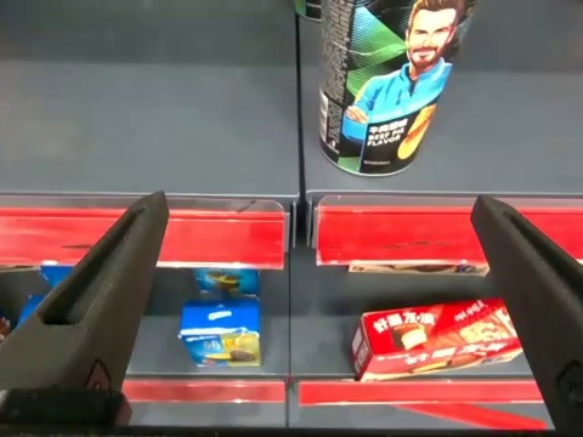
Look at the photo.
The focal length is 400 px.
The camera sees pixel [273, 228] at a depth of 25 centimeters.
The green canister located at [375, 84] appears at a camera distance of 20 centimeters.
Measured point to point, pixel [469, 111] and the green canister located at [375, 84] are 12 centimeters apart.
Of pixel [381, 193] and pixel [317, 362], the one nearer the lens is pixel [381, 193].
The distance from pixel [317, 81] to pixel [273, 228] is 13 centimeters.
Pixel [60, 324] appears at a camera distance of 8 centimeters.
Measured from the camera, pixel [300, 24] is 36 centimeters away.
